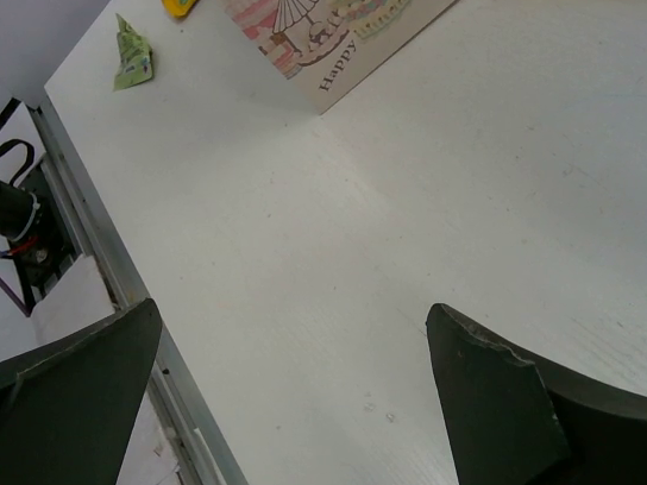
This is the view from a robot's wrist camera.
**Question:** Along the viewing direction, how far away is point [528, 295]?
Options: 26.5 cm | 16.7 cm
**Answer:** 26.5 cm

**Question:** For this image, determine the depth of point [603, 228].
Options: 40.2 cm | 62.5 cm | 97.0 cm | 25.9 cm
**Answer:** 25.9 cm

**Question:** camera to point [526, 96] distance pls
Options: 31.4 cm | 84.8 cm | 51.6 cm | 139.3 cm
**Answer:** 31.4 cm

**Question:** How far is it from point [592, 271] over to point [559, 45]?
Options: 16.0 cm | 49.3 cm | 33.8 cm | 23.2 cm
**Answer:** 16.0 cm

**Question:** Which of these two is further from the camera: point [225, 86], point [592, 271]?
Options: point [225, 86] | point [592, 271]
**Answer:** point [225, 86]

